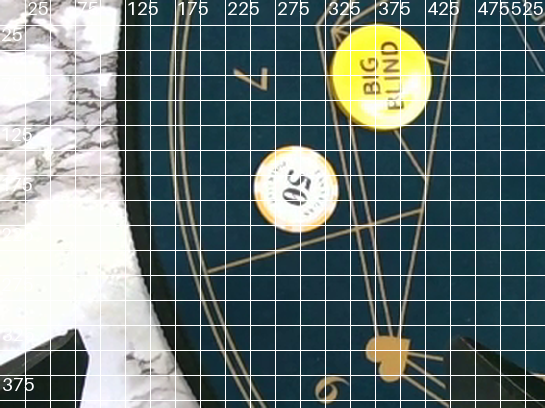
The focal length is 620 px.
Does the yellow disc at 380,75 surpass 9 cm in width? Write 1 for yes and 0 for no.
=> 0
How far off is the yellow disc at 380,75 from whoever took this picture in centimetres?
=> 29.3
